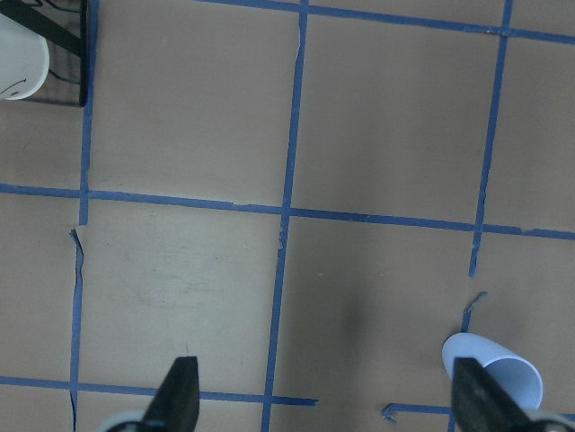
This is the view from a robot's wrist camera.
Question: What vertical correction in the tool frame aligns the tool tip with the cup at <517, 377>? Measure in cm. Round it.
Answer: 15 cm down

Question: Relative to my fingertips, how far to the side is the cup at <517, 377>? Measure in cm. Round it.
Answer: 24 cm to the right

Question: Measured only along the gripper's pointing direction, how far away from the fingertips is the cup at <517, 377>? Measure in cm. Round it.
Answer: ~29 cm

